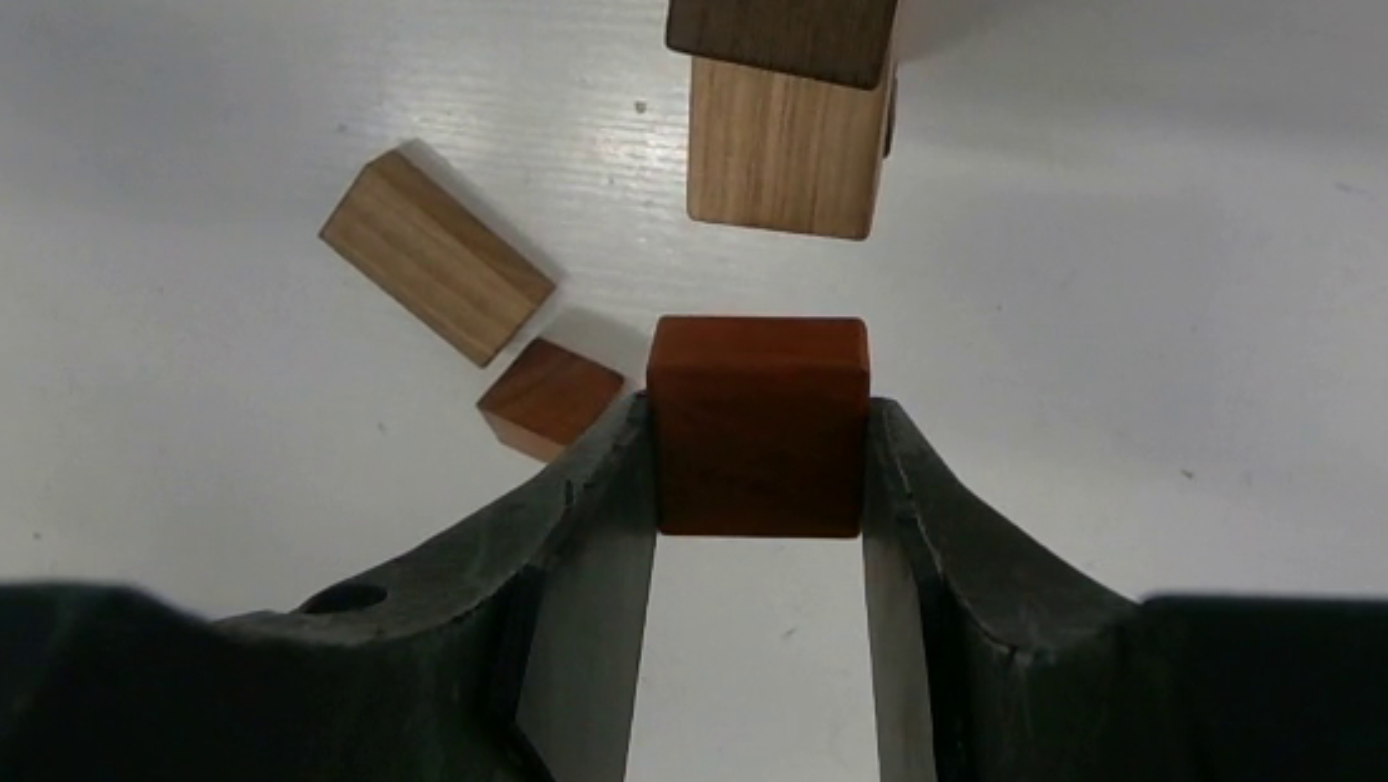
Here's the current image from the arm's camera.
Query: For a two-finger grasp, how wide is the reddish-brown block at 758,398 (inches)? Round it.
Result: 1
